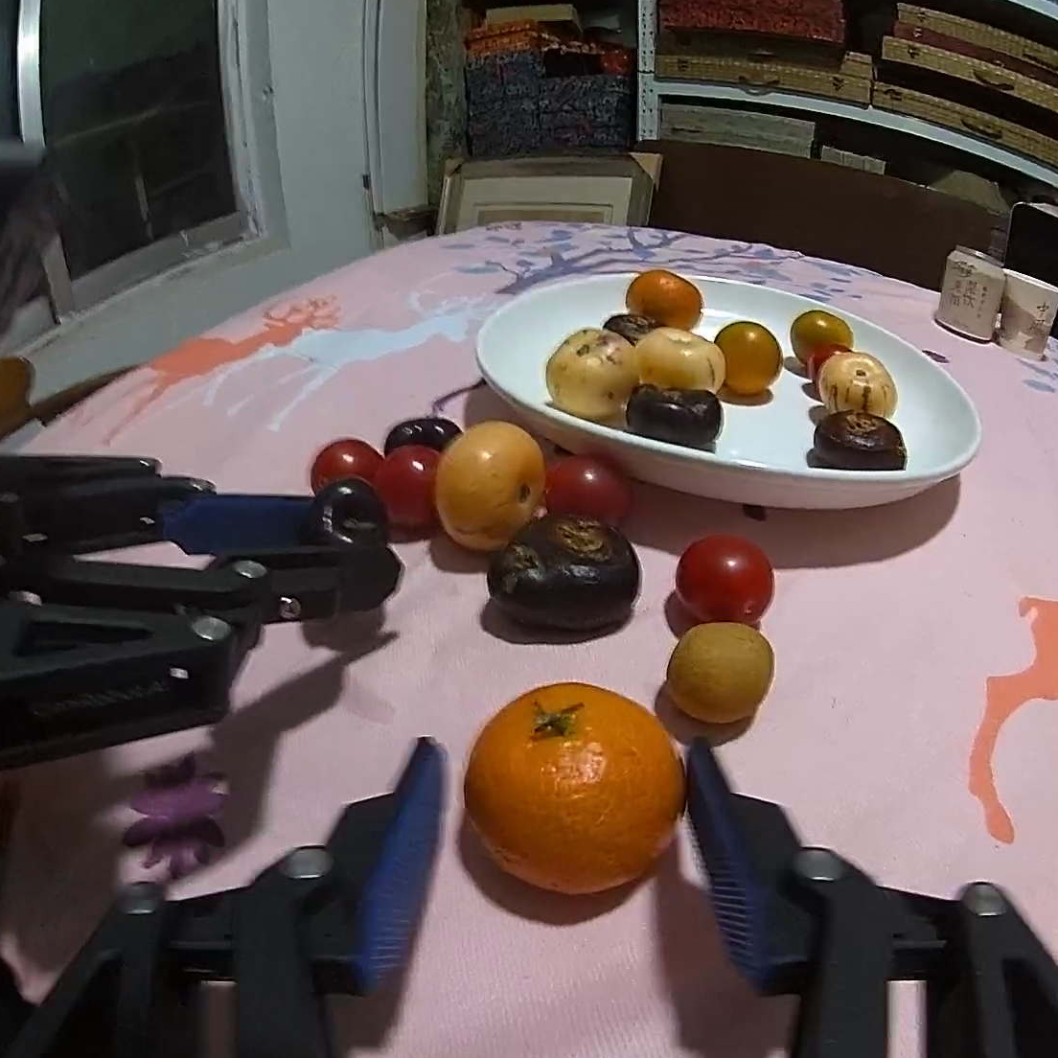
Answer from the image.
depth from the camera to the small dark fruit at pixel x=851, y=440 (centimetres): 21.6
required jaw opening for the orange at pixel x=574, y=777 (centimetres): 4.2
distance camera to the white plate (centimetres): 30.7
